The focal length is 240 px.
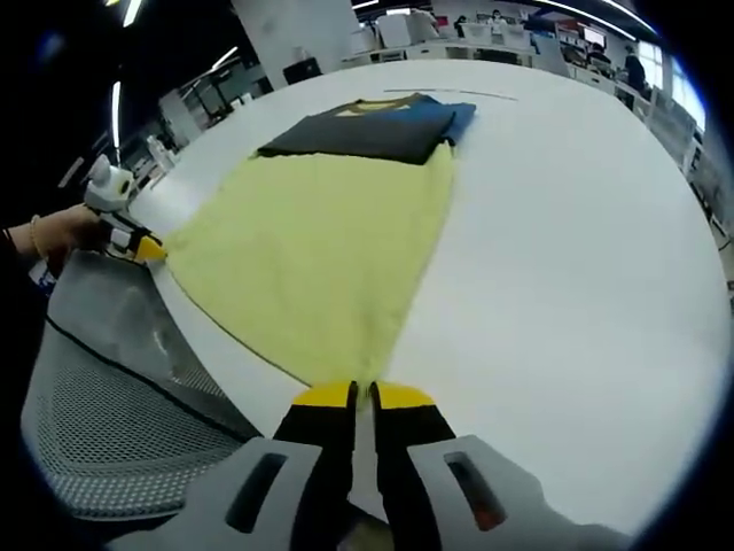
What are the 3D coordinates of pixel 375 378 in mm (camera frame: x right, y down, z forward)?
(7, 55, 122)

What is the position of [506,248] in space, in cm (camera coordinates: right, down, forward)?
(9.6, -1.8, 14.3)

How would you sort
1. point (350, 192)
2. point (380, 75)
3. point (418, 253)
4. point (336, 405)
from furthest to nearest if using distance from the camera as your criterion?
point (380, 75), point (350, 192), point (418, 253), point (336, 405)

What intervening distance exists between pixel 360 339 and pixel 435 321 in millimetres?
44

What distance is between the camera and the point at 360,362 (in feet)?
0.42

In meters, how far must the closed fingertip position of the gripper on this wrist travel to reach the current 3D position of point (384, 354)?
0.01

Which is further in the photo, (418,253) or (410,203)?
(410,203)

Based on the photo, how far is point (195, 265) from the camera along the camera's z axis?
23.7 centimetres

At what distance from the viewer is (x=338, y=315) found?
15.0cm

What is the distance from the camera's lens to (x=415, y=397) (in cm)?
9.2

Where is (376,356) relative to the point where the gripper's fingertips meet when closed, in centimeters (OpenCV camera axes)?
(-0.4, -1.1, 0.1)

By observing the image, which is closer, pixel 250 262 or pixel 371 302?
pixel 371 302

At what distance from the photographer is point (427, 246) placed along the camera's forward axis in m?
0.16

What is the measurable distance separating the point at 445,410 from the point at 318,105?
655 millimetres

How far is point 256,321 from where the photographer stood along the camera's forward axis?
165mm

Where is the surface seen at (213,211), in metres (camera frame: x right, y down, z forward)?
(-0.219, -0.093, 0.299)

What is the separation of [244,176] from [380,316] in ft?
1.08

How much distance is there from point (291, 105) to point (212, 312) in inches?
28.53

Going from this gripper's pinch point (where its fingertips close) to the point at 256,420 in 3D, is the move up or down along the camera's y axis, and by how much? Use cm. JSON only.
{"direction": "down", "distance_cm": 3.6}

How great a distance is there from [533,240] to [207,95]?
231.45 inches

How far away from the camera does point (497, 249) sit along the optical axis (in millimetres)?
145

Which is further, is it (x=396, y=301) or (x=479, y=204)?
(x=479, y=204)

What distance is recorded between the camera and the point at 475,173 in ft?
0.63

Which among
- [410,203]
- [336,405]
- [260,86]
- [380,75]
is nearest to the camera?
[336,405]

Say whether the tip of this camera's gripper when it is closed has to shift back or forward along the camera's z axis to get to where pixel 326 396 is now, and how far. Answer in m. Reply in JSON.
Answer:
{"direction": "back", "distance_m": 0.035}

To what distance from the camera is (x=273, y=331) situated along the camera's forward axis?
0.514ft

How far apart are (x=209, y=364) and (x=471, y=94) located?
55.1 centimetres
